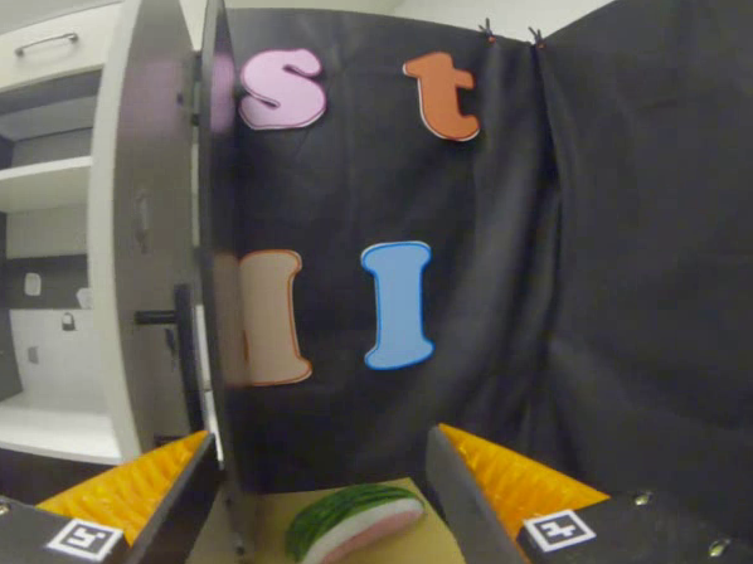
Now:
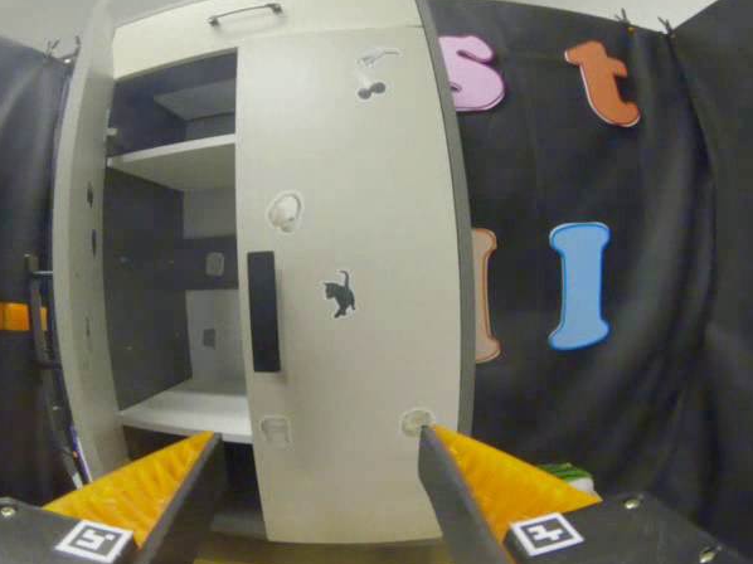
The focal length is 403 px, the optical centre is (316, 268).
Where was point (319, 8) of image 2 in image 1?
[110, 35]
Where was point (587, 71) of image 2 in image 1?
[425, 83]
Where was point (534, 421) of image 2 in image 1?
[353, 441]
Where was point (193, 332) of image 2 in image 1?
[19, 350]
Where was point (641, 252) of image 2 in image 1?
[469, 270]
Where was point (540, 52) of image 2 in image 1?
[378, 65]
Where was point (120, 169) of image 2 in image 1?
out of view
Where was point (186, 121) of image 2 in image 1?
[14, 143]
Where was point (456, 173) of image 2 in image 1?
[199, 206]
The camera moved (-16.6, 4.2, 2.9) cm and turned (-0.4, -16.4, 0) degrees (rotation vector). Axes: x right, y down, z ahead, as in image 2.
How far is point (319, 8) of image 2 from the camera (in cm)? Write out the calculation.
Match in image 1: (110, 35)
Lens distortion: too large to triangulate
Estimated depth ≈ 47.7 cm
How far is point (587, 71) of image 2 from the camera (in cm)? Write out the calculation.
Match in image 1: (425, 83)
Lens distortion: too large to triangulate
Estimated depth ≈ 71.4 cm
